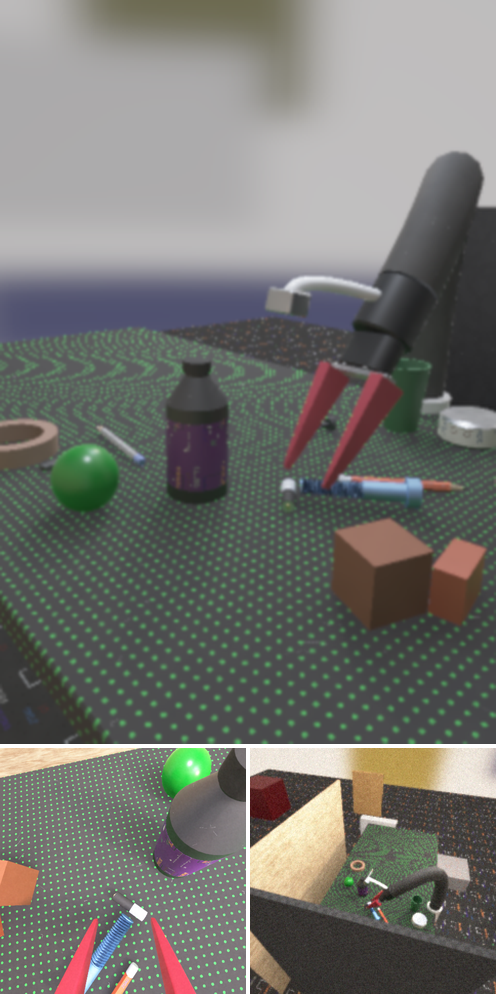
Tell me the distance from the viewpoint to the ball at <185, 769>.
(A) 9.2 inches
(B) 6.4 inches
(C) 13.3 inches
(B) 6.4 inches
Depth reading at the bolt at <108, 948>?
(A) 11.8 inches
(B) 6.2 inches
(C) 22.4 inches
(B) 6.2 inches
How far into the scene is the bottle at <219, 810>, counting from the camera?
(A) 1.4 inches
(B) 3.0 inches
(C) 6.2 inches
(D) 12.8 inches
(B) 3.0 inches
I want to know how far the battery at <129, 905> is from the camera.
(A) 11.5 inches
(B) 6.9 inches
(C) 19.1 inches
(B) 6.9 inches
How far away from the viewer does the surface at <235, 931> sit?
(A) 6.6 inches
(B) 3.2 inches
(C) 1.5 inches
(A) 6.6 inches
I'm checking: the surface at <11, 802> further than 5 inches from the camera?
(A) Yes
(B) No
(A) Yes
